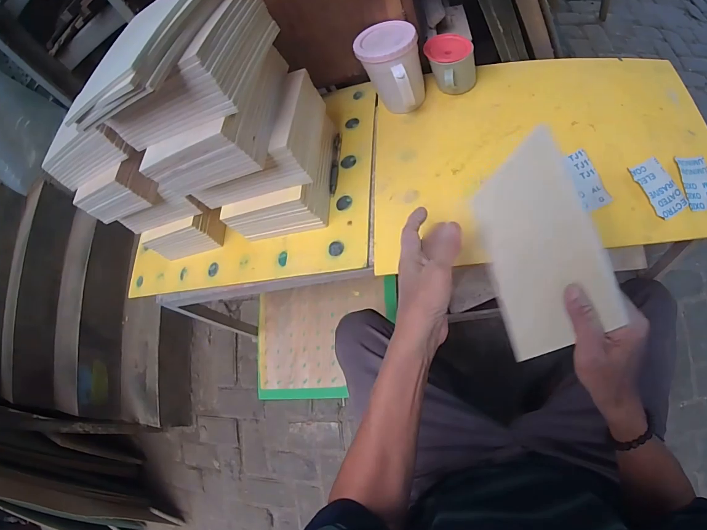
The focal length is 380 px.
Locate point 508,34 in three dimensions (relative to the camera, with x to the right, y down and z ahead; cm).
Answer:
(24.4, -41.0, 53.0)

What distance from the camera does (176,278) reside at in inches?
27.68

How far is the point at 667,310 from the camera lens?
43.7 centimetres

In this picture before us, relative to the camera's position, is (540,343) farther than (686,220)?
No

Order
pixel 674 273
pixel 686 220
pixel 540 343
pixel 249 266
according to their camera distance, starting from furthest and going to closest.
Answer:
pixel 674 273, pixel 249 266, pixel 686 220, pixel 540 343

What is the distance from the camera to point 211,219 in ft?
2.148

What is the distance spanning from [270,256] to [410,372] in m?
0.353

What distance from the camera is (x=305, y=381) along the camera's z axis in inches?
35.92

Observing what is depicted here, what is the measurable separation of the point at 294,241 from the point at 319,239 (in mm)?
47

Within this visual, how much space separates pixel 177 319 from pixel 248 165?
3.170ft

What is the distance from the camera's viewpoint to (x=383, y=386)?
357 mm

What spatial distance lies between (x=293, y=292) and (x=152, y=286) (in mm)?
392

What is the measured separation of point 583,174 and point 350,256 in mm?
369

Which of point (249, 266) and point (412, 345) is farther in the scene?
point (249, 266)

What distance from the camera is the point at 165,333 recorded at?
1199 millimetres

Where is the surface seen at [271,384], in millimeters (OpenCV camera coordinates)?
(-223, 303, 938)

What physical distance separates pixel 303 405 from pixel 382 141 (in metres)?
0.832

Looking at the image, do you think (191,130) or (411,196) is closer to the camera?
(191,130)

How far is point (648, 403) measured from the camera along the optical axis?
15.91 inches

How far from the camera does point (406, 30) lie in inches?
19.76

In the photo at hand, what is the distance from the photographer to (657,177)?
419mm

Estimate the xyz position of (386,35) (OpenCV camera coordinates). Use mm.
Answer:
(31, -354, 509)

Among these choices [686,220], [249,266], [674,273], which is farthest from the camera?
[674,273]
